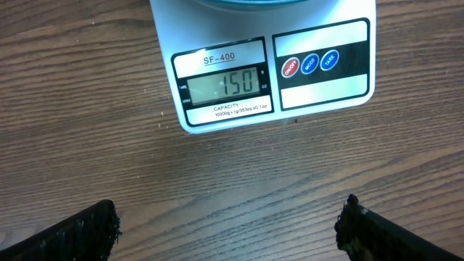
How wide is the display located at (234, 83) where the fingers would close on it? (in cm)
2.0 cm
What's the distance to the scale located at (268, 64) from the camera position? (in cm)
17.1 cm
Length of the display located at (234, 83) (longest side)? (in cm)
5.1 cm
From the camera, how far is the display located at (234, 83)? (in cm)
17.6 cm
